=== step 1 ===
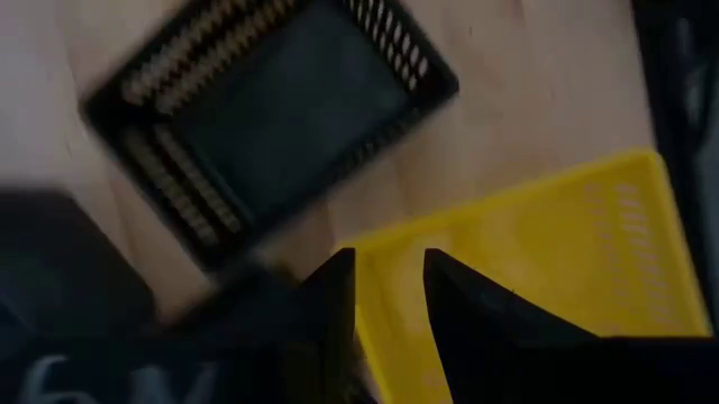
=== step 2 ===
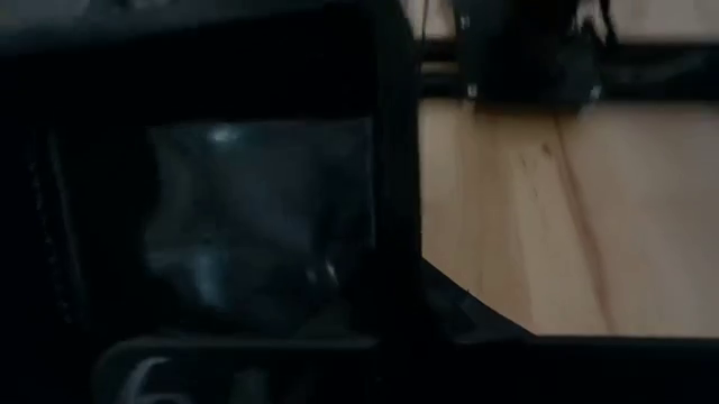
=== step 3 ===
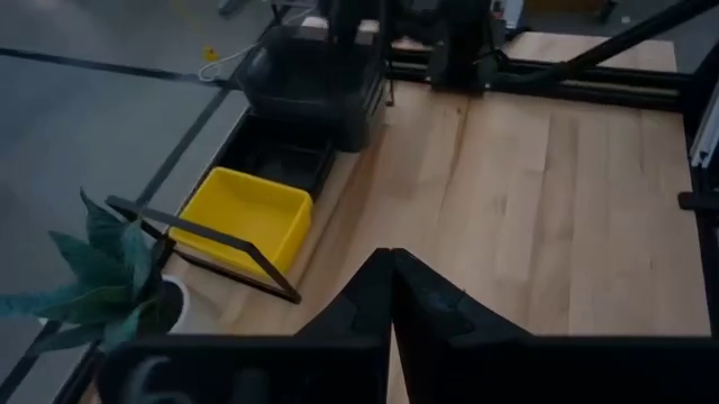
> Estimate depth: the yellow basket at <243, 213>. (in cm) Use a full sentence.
The depth of the yellow basket at <243, 213> is 53.8 centimeters.
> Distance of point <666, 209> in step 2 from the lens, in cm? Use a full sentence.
The depth of point <666, 209> in step 2 is 29.9 centimeters.
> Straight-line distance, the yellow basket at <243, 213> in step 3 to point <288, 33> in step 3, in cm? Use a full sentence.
The actual distance between the yellow basket at <243, 213> in step 3 and point <288, 33> in step 3 is close to 29.1 centimeters.
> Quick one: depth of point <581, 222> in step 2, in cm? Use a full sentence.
From where the picture was taken, point <581, 222> in step 2 is about 29.6 centimeters away.
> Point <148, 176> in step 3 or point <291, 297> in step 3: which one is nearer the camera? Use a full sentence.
Between point <148, 176> in step 3 and point <291, 297> in step 3, the one more in the foreground is point <291, 297> in step 3.
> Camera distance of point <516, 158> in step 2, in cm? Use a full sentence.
From where the picture was taken, point <516, 158> in step 2 is about 33.6 centimeters away.
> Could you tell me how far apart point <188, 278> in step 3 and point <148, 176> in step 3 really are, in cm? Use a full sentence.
Point <188, 278> in step 3 and point <148, 176> in step 3 are 153.3 centimeters apart.
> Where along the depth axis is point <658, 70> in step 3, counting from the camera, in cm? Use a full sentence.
Point <658, 70> in step 3 appears at a camera distance of 63.6 centimeters.
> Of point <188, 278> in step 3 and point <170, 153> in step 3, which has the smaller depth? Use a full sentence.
For point <188, 278> in step 3 versus point <170, 153> in step 3, closer to the camera is point <188, 278> in step 3.
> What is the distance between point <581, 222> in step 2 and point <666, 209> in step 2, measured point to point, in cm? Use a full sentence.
Point <581, 222> in step 2 and point <666, 209> in step 2 sit about 7.4 centimeters from each other.
